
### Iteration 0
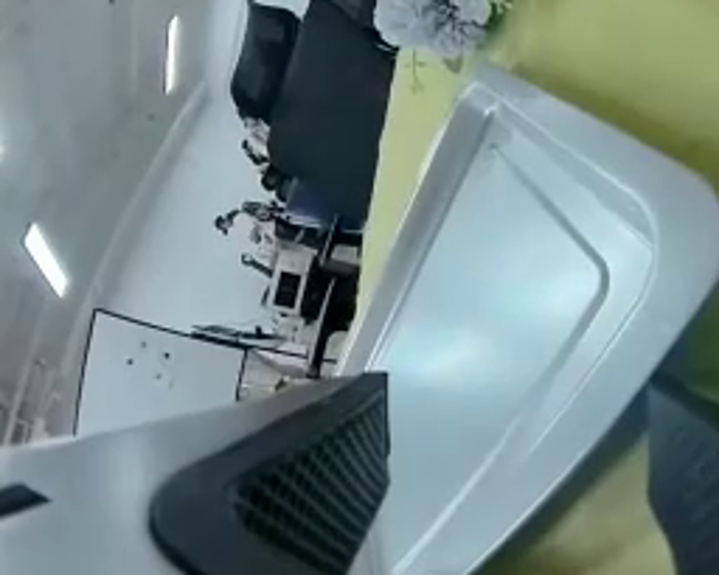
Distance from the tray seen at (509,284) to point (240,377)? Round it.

267 cm


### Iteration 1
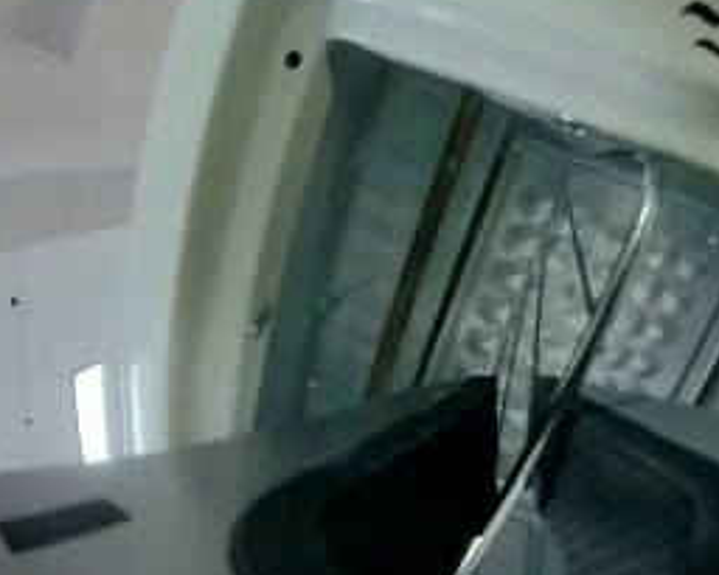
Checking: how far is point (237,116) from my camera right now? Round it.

7 cm


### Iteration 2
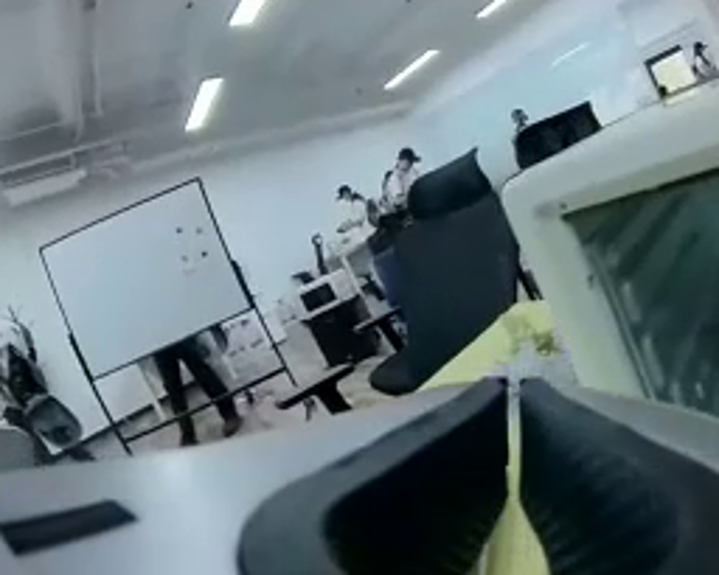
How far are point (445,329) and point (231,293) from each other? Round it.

193 cm

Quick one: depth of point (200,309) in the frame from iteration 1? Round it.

9 cm

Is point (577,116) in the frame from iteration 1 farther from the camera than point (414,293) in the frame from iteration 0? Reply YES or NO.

NO

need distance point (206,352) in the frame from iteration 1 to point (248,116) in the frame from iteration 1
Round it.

5 cm

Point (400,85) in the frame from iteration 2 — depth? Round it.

573 cm

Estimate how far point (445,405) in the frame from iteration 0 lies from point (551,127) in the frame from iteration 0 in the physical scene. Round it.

15 cm

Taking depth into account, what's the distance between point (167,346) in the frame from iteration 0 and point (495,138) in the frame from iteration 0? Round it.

272 cm

